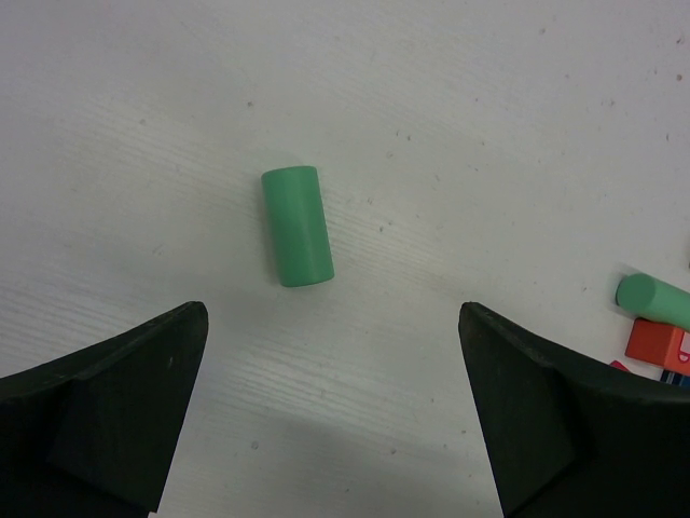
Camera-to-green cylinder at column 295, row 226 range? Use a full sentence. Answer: The depth of the green cylinder at column 295, row 226 is 21.2 centimetres.
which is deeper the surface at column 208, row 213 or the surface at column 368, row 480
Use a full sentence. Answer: Of the surface at column 208, row 213 and the surface at column 368, row 480, the one sitting further away is the surface at column 368, row 480.
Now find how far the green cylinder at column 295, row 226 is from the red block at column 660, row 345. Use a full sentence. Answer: In the real scene, the red block at column 660, row 345 and the green cylinder at column 295, row 226 are separated by 27.6 centimetres, point to point.
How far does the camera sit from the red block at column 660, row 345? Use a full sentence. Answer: From where the picture was taken, the red block at column 660, row 345 is about 29.9 centimetres away.
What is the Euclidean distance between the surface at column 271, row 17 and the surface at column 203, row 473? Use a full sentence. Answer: The 3D distance between the surface at column 271, row 17 and the surface at column 203, row 473 comes to 25.3 centimetres.
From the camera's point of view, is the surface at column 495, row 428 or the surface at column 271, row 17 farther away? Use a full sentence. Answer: As for the surface at column 271, row 17 and the surface at column 495, row 428, the farther away is the surface at column 271, row 17.
